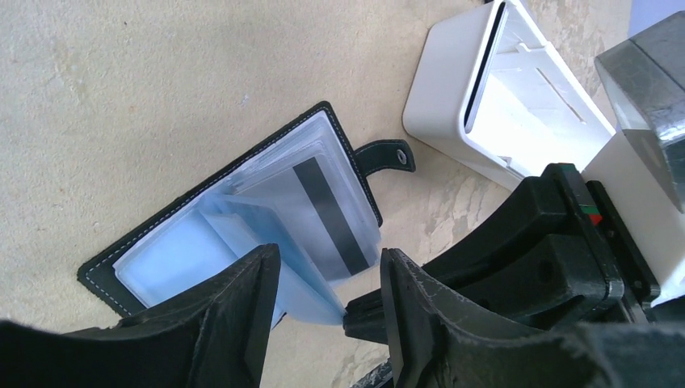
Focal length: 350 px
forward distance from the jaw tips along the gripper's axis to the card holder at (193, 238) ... 0.8 in
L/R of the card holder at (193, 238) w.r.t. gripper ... left
